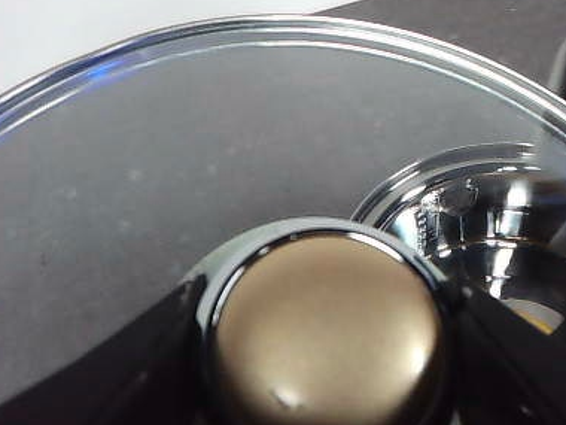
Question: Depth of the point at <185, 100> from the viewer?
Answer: Close to 187 millimeters.

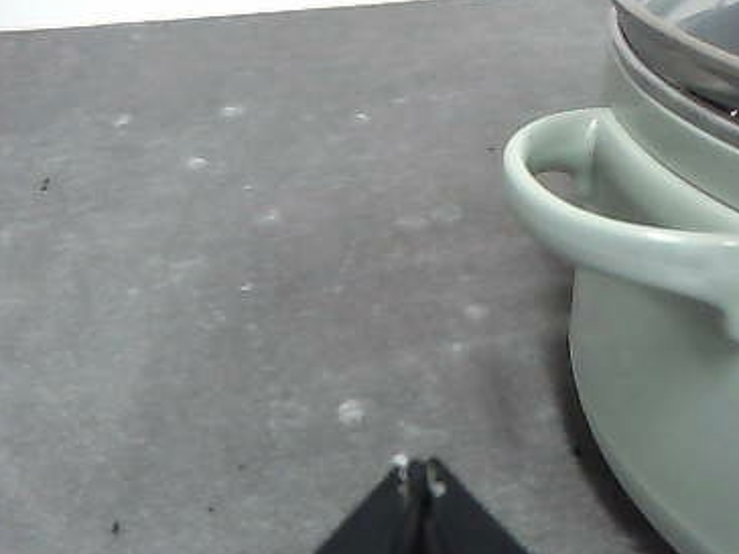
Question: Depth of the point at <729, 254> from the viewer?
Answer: Close to 173 millimeters.

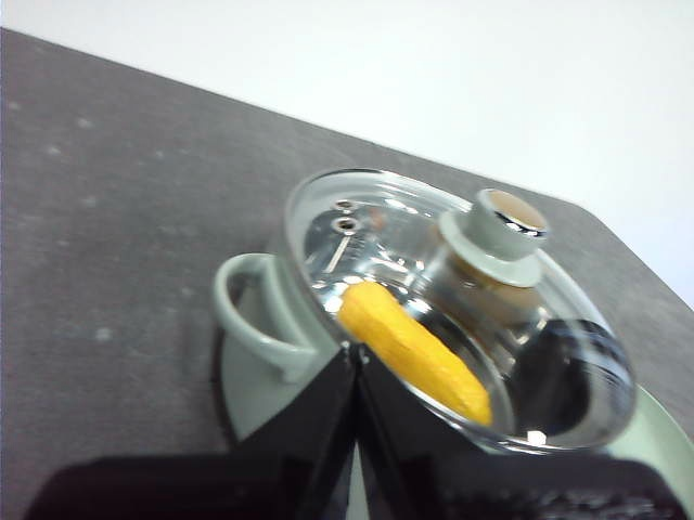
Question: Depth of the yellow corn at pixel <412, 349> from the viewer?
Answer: Close to 324 millimeters.

